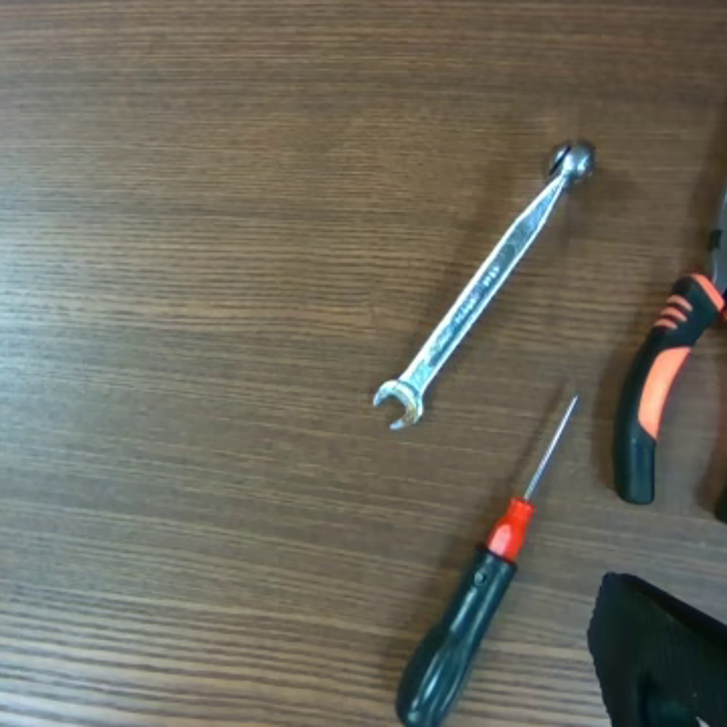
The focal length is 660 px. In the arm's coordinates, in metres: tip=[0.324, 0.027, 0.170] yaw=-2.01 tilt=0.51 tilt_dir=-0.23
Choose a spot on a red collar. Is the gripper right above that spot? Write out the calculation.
Red collar: pixel (509, 530)
Spot straight below the gripper: (324, 476)
Gap right in the image ≈ 0.073 m
Gap up in the image ≈ -0.019 m
Image right, in the arm's axes = (cos(yaw), sin(yaw)) = (cos(-2.01), sin(-2.01)) = (-0.425, -0.905)
Image up, in the arm's axes = (-sin(yaw), cos(yaw)) = (0.905, -0.425)
Move = gap right × image right + gap up × image up = 0.073 × (-0.425, -0.905) + (-0.019) × (0.905, -0.425) = (-0.048, -0.058) m
New position = tip + move = (0.324, 0.027) + (-0.048, -0.058) = (0.276, -0.031) m
Length of the move = √((-0.048)² + (-0.058)²) = 0.075 m
Lined up (within 0.02 m)? 0.075 ≥ 0.02, so no
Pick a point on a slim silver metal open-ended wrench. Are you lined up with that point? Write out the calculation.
Slim silver metal open-ended wrench: pixel (485, 281)
Spot straight below the gripper: (324, 476)
Gap right in the image ≈ 0.063 m
Gap up in the image ≈ 0.078 m
Image right, in the arm's axes = (cos(yaw), sin(yaw)) = (cos(-2.01), sin(-2.01)) = (-0.425, -0.905)
Image up, in the arm's axes = (-sin(yaw), cos(yaw)) = (0.905, -0.425)
Move = gap right × image right + gap up × image up = 0.063 × (-0.425, -0.905) + 0.078 × (0.905, -0.425) = (0.044, -0.090) m
New position = tip + move = (0.324, 0.027) + (0.044, -0.090) = (0.368, -0.063) m
Length of the move = √(0.044² + (-0.090)²) = 0.100 m
Lined up (within 0.02 m)? 0.100 ≥ 0.02, so no
